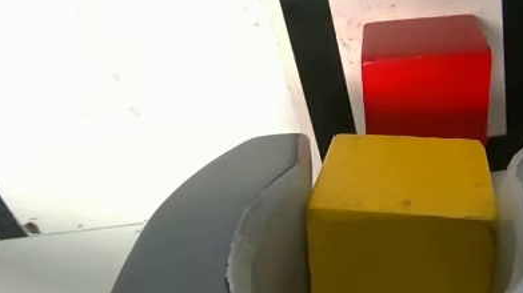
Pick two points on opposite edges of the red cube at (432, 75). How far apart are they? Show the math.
True size ≈ 4.0 cm
Endpoints: (362, 72), (489, 79)
Size in the image = √((489 − 362)² + (79 − 72)²) = 127 px
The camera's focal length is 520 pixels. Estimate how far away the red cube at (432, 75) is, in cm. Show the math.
Depth = focal length × true size / size in the image = 520 × 4.0 / 127 = 16.4 cm
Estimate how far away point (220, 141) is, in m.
0.23
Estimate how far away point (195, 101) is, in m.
0.22
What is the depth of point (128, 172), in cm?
24.9
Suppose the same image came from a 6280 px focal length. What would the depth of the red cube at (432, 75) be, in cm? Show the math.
Depth = focal length × true size / size in the image = 6280 × 4.0 / 127 = 197.8 cm
